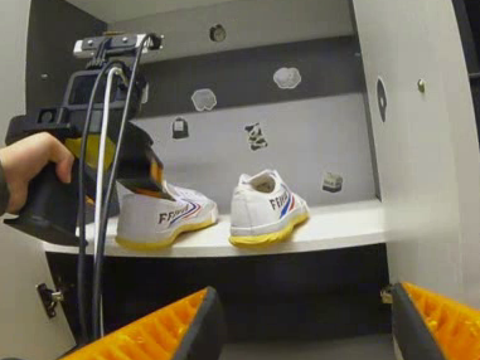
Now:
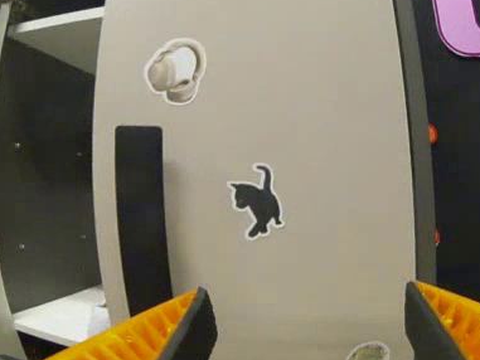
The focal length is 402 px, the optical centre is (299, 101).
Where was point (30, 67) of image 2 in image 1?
[52, 7]
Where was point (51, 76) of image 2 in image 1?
[68, 14]
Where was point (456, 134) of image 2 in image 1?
hidden
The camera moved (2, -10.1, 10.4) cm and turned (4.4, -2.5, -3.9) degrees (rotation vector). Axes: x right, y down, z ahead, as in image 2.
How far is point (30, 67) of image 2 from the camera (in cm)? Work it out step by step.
In image 1: (52, 7)
Lens distortion: too large to triangulate
Depth: about 50.1 cm
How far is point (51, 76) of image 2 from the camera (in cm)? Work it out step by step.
In image 1: (68, 14)
Lens distortion: too large to triangulate
Depth: about 55.5 cm
